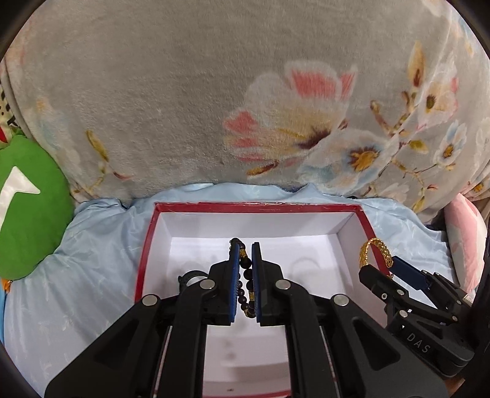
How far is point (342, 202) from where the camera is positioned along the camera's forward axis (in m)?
0.371

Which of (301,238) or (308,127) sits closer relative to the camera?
(308,127)

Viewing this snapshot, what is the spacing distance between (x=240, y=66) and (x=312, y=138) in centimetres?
15.7

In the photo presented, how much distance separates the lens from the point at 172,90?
0.194m

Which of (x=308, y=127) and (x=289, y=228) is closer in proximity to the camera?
(x=308, y=127)

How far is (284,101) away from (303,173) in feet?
0.519

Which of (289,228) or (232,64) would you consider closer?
(232,64)

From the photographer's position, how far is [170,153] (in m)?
0.278

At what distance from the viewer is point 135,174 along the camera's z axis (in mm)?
297

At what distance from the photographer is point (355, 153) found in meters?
0.293

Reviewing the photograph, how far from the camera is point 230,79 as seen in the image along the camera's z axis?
0.189 meters

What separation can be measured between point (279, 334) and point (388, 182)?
0.419 metres

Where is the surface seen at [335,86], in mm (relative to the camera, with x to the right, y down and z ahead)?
(119, -147, 194)

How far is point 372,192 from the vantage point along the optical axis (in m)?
0.405

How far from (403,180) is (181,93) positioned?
0.517 meters

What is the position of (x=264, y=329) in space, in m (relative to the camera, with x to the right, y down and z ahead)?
(0.027, 0.187, 0.221)

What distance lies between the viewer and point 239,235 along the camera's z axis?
310 mm
